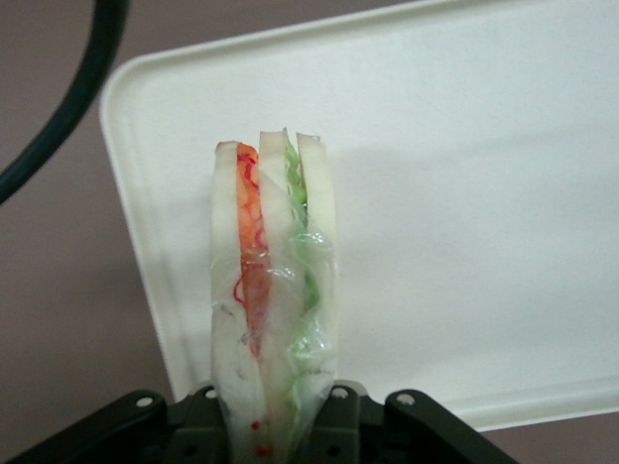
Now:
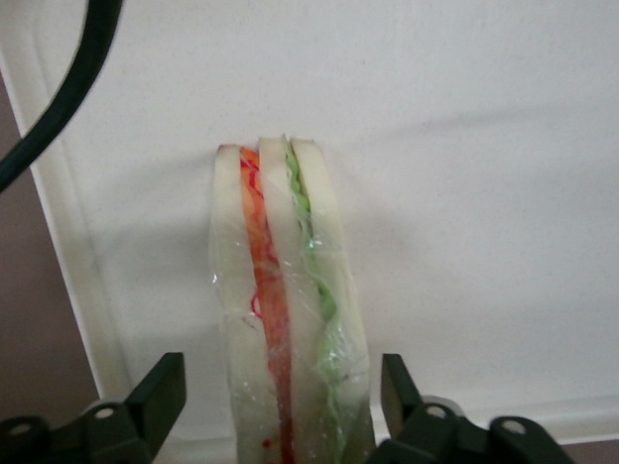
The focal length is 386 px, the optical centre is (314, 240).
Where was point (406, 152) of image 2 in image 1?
[415, 192]
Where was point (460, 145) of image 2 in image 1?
[457, 185]
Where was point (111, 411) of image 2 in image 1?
on the gripper
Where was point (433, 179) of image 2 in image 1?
[437, 212]
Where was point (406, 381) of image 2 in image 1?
on the gripper
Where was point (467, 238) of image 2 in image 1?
[467, 256]
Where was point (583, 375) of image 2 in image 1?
[569, 364]
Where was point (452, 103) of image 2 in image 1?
[449, 154]
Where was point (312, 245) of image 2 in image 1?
moved
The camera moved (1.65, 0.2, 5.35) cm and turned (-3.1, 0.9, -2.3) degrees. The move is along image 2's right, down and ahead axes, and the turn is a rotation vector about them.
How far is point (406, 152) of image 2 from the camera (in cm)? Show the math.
In image 1: (415, 192)
Lens distortion: small
With the camera's turn undone = (415, 192) rotated by (3.1, -0.9, 2.3) degrees = (412, 175)
Disparity in y = 175 - 152 = 23 px
Pixels from centre = 175 - 240 = -65 px
Depth = (focal length * move down - pixels from centre * move ahead) / disparity = (386 * 0.2 - (-65) * 5.35) / 23 = (77.2 - (-347.75)) / 23 = 424.95 / 23 = 18.5 cm
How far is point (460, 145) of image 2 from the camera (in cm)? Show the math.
In image 1: (457, 185)
Lens distortion: small
With the camera's turn undone = (457, 185) rotated by (3.1, -0.9, 2.3) degrees = (454, 170)
Disparity in y = 170 - 145 = 25 px
Pixels from centre = 170 - 240 = -70 px
Depth = (focal length * move down - pixels from centre * move ahead) / disparity = (386 * 0.2 - (-70) * 5.35) / 25 = (77.2 - (-374.5)) / 25 = 451.7 / 25 = 18.1 cm
